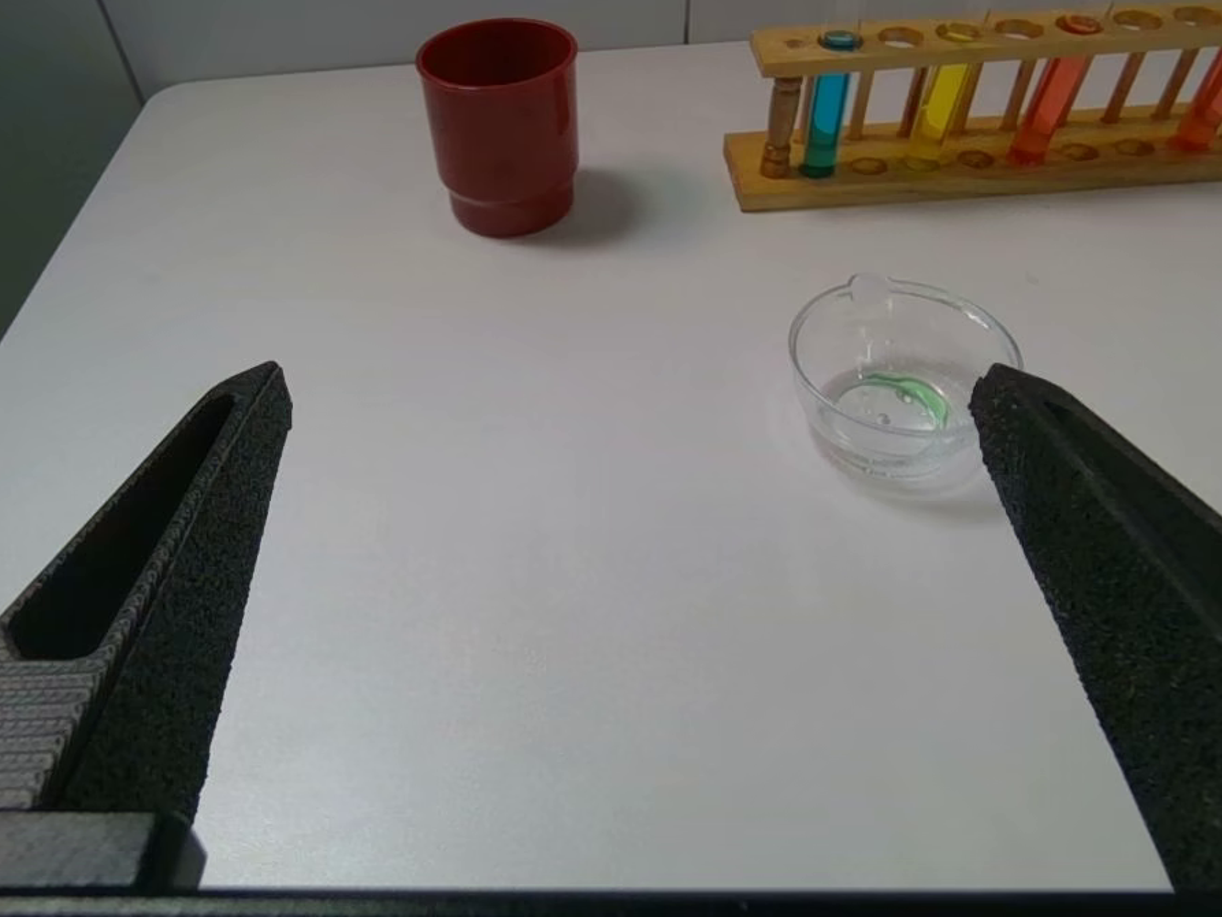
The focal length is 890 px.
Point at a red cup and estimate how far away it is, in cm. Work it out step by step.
Location: (497, 63)
Endpoints: (496, 19), (496, 236)
Span in pixels = 236 - 19 = 217 px
Physical span ≈ 11.5 cm
Depth = focal length × physical span / span in pixels = 890 × 11.5 / 217 = 47.2 cm
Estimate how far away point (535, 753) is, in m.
0.29
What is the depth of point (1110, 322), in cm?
41.2
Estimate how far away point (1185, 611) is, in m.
0.08
